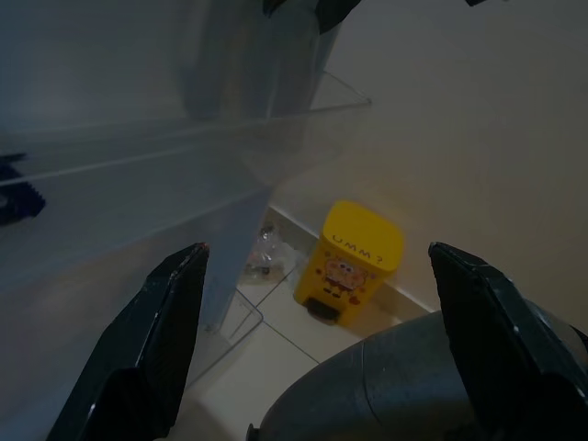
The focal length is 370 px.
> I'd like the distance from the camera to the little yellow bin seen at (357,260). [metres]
0.958 metres
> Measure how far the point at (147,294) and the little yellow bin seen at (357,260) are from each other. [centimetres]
90.2 centimetres
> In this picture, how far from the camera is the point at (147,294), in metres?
0.082 metres
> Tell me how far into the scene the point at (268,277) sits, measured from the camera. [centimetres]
113.9 centimetres
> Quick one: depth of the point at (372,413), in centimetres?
30.4 centimetres
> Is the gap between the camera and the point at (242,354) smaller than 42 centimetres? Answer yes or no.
no
